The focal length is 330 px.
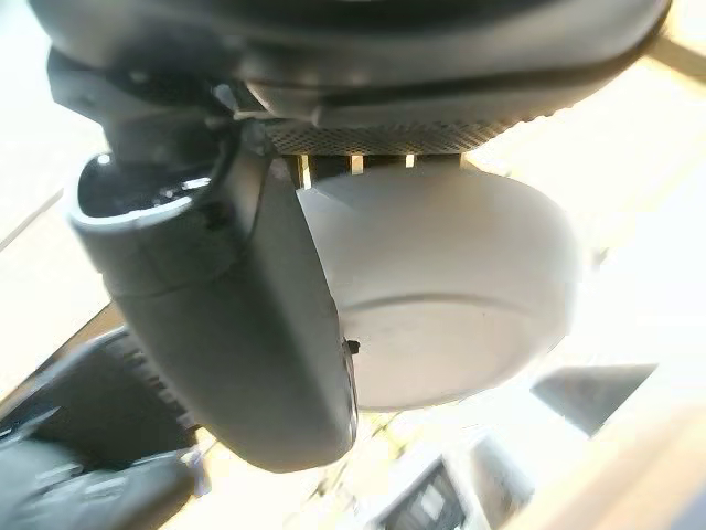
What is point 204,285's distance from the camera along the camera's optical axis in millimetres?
61

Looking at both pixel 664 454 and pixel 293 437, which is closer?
pixel 293 437

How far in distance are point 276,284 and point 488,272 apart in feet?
0.234

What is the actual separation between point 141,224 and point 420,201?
3.06 inches

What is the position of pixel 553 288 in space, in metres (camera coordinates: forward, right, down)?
(0.116, 0.070, 0.004)

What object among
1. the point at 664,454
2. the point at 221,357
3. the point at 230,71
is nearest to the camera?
the point at 230,71

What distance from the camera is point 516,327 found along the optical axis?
0.120 m

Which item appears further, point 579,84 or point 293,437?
point 293,437

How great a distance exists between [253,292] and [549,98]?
6.1cm

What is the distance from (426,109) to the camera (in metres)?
0.055

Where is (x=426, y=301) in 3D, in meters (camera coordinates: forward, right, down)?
(0.106, 0.024, 0.008)

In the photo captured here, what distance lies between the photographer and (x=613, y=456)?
0.172 metres

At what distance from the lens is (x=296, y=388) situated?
8.3cm

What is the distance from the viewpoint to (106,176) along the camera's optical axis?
58mm

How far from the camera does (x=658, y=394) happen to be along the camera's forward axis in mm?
187

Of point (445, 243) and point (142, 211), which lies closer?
point (142, 211)

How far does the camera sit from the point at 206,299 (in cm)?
6.3

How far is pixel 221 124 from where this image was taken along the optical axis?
0.052 meters

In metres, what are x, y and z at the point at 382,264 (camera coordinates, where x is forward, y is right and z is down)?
(0.104, 0.010, -0.004)

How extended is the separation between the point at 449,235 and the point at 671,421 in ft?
0.528

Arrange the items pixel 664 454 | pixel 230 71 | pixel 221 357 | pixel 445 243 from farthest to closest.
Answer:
pixel 664 454 → pixel 445 243 → pixel 221 357 → pixel 230 71

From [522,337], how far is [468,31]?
0.106m

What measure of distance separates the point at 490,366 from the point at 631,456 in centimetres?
10.2
